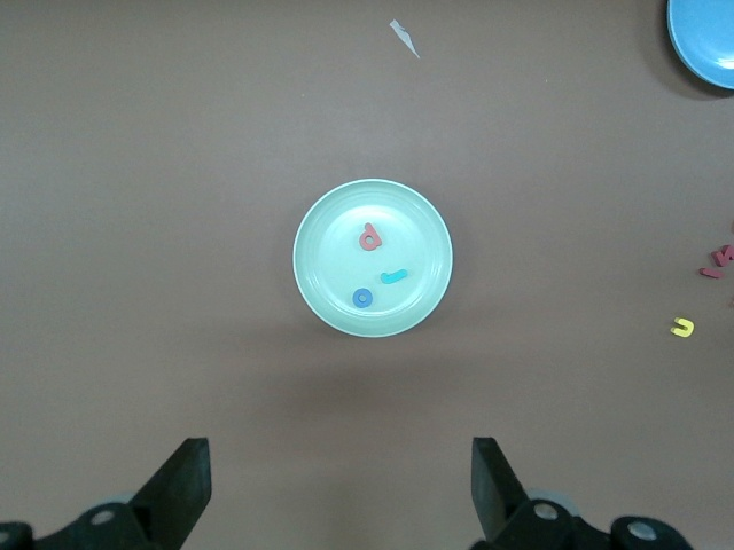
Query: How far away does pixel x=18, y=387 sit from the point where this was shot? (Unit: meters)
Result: 0.590 m
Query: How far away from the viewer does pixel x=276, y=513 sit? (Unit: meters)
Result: 0.621 m
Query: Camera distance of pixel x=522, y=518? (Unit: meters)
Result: 0.103 m
